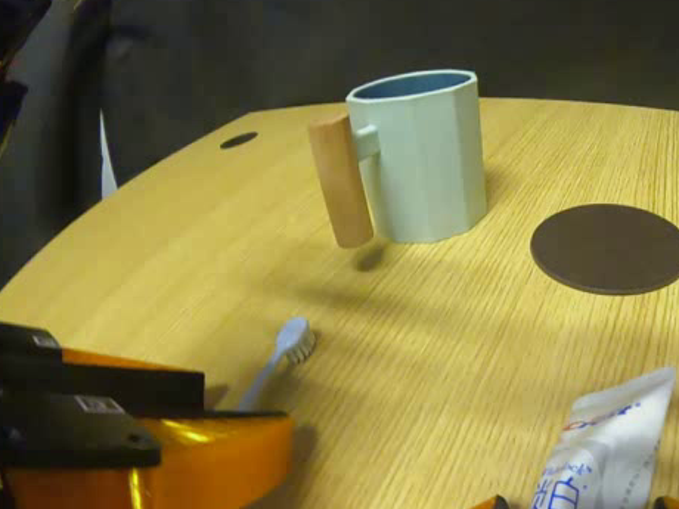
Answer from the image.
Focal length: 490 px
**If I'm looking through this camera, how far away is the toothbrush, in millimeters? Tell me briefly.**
The camera is 219 millimeters from the toothbrush.

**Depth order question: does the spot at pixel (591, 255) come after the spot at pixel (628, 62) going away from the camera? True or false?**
False

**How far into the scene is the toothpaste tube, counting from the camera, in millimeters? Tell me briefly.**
I'd estimate 102 millimeters.

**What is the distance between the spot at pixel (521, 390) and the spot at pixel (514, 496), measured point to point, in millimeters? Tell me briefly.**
The distance is about 51 millimeters.

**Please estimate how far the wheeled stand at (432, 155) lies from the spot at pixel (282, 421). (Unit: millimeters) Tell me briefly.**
I can't spot any wheeled stand.

